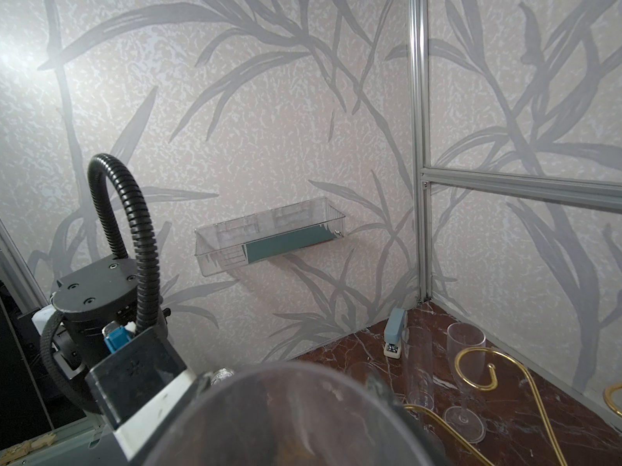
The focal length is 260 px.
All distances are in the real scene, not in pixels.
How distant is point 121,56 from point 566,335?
1.050 m

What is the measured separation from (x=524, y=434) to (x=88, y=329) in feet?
2.327

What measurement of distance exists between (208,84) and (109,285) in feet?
1.747

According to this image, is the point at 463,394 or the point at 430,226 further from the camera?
the point at 430,226

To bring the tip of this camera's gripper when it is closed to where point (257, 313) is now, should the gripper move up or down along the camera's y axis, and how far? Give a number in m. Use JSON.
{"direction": "down", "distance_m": 0.170}

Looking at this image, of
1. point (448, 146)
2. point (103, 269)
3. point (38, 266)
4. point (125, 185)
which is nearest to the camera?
point (125, 185)

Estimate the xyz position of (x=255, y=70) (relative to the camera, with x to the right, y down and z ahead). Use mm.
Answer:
(-128, -346, 588)

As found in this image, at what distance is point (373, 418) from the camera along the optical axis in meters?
0.083

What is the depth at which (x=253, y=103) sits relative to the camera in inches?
23.77

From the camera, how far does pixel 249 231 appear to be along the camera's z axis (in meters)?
0.680

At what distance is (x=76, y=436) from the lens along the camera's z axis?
0.613 meters

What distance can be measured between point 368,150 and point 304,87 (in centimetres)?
23.4

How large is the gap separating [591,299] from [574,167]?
0.233 metres

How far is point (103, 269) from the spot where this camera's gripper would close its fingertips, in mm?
165

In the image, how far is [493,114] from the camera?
603 mm

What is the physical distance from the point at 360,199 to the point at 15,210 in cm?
81.2

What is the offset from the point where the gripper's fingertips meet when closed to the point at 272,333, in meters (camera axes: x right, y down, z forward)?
(-0.110, 0.237, 0.697)

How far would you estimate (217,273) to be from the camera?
2.236ft

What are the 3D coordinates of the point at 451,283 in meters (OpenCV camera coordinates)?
(0.419, 0.143, 0.842)

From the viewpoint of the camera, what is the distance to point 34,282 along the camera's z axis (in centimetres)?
52.8

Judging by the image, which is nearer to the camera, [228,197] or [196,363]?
[228,197]

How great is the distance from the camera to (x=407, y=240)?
0.878 metres

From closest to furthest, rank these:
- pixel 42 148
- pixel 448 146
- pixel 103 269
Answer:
pixel 103 269
pixel 42 148
pixel 448 146

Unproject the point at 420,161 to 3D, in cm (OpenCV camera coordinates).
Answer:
(30.8, -19.3, 79.2)

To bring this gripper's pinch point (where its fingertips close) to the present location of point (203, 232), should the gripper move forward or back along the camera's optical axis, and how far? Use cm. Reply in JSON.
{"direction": "forward", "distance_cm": 54.5}

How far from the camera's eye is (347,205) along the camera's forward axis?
76.9 centimetres

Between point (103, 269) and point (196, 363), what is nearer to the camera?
point (103, 269)
